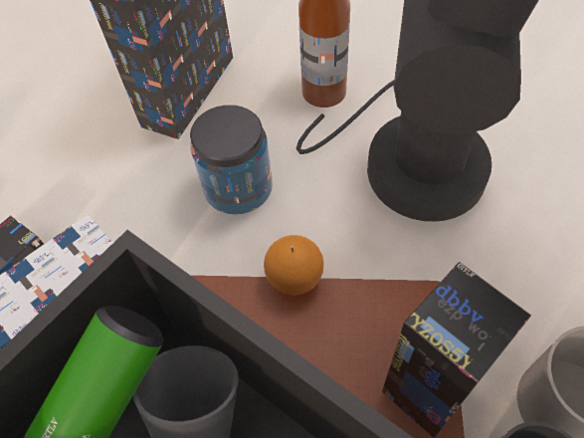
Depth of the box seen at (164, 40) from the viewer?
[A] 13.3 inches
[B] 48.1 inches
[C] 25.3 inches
[C]
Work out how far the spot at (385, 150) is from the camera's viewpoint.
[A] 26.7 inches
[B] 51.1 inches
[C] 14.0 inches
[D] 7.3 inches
[A]
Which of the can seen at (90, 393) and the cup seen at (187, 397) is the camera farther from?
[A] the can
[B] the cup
[B]
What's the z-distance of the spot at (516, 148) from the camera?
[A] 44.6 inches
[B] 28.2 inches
[B]
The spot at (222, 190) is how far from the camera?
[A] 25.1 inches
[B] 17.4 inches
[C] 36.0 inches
[A]
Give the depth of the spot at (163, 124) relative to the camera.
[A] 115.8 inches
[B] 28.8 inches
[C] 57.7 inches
[B]
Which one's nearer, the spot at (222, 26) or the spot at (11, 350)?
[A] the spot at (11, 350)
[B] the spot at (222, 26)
[A]
